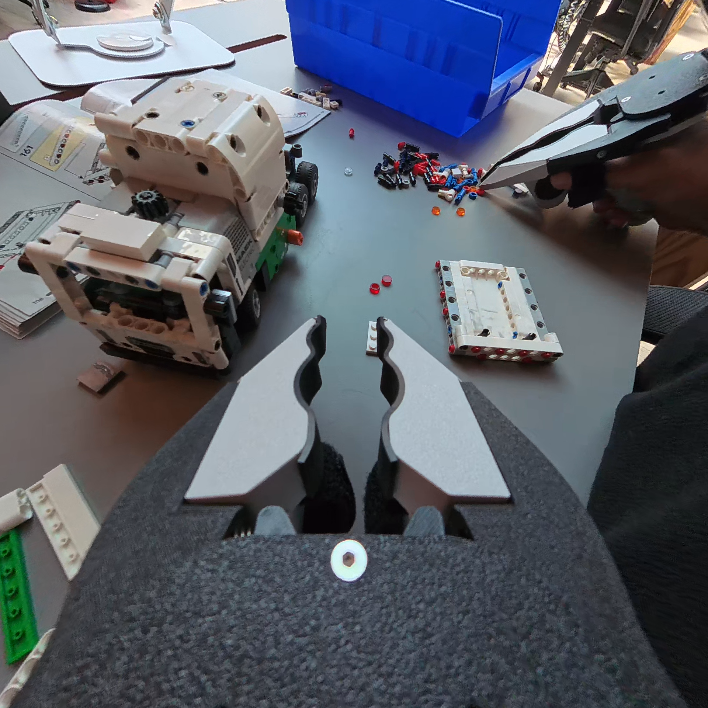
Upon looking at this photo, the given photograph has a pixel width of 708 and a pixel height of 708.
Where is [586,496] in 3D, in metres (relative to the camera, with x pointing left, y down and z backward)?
(-0.129, 0.079, -0.165)

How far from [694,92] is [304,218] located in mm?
283

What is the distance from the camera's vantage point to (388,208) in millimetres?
278

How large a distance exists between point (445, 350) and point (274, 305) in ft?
0.403

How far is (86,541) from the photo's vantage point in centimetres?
12.9

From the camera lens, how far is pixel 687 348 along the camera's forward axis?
18.7cm

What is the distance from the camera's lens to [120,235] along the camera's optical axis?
117 mm

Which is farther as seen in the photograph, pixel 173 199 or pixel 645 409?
pixel 645 409

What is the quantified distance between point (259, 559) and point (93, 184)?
1.014ft

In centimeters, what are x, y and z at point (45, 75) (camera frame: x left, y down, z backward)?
(33.6, -30.2, -32.3)

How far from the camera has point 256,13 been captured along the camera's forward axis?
0.513 metres

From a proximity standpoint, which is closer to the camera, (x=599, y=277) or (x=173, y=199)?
(x=173, y=199)

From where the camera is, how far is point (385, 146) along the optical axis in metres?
0.336

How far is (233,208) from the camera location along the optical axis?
146 millimetres

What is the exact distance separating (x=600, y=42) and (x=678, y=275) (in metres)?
2.988

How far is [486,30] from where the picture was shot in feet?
0.916

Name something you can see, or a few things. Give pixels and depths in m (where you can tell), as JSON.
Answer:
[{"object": "open instruction booklet", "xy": [38, 153], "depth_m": 0.240}, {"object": "blue bin", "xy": [402, 57], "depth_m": 0.336}, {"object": "small white plate", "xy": [371, 337]}, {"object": "green plate", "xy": [13, 597], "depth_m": 0.119}]

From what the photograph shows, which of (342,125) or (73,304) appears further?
(342,125)
